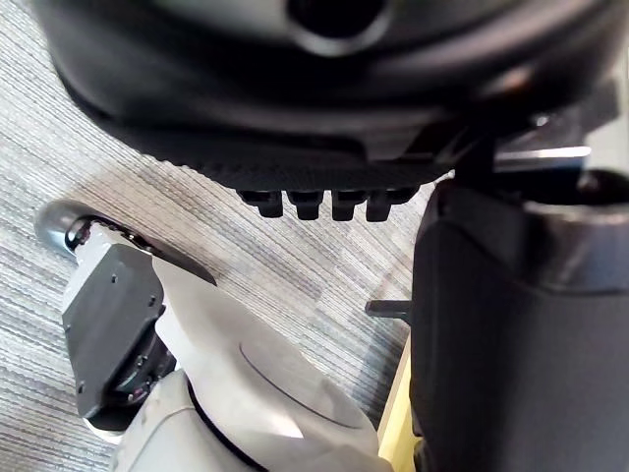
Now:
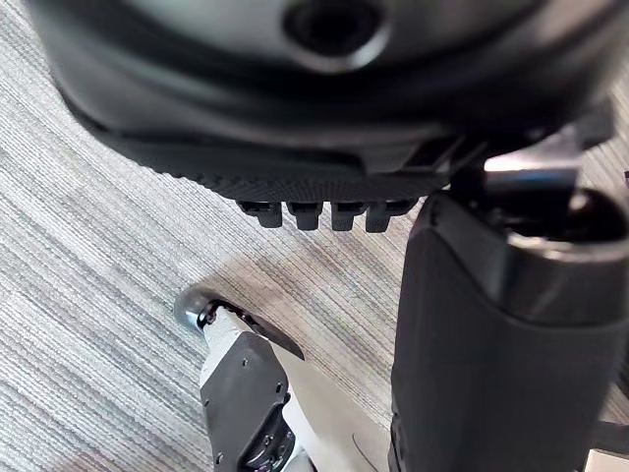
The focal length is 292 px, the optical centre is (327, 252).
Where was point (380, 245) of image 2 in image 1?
hidden
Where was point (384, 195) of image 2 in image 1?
on the gripper
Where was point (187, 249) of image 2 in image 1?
[32, 154]
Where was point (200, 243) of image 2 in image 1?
[50, 146]
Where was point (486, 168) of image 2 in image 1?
moved
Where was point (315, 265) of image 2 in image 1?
hidden
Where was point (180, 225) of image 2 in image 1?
[17, 122]
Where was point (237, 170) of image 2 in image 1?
on the gripper
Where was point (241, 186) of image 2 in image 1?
on the gripper
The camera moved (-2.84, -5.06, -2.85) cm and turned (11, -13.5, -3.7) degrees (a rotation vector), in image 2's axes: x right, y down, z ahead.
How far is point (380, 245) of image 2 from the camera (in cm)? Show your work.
In image 1: hidden, so can't triangulate
Depth by eye: about 52.0 cm
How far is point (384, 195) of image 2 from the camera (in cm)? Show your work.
In image 1: it moves with the camera, so can't triangulate
Depth by eye: about 6.9 cm
